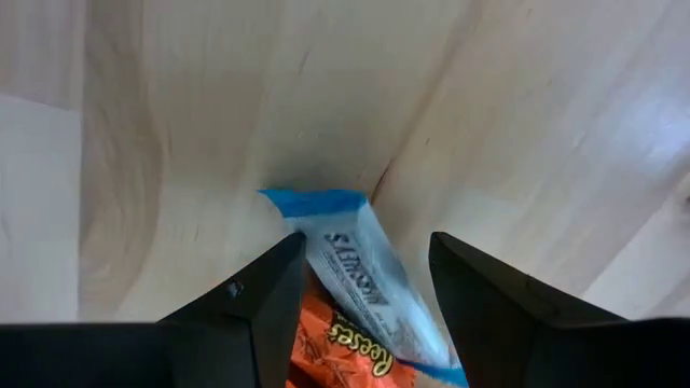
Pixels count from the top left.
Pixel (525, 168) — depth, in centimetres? 10.7 cm
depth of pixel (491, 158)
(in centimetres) 10.4 cm
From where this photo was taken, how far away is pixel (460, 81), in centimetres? 9.3 cm
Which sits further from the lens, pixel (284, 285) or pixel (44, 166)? pixel (44, 166)
